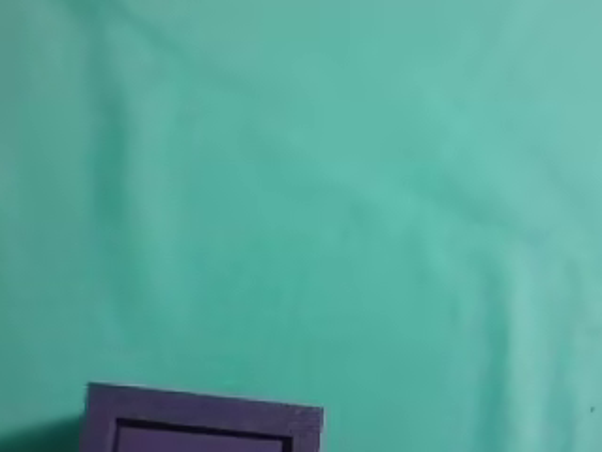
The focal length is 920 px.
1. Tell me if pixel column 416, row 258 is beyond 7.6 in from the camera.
Yes.
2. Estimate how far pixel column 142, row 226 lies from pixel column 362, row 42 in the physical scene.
5.1 in.
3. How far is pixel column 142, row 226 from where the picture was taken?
15.9 in.
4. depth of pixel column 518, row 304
15.4 in.
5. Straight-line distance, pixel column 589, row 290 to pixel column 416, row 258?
3.0 in.
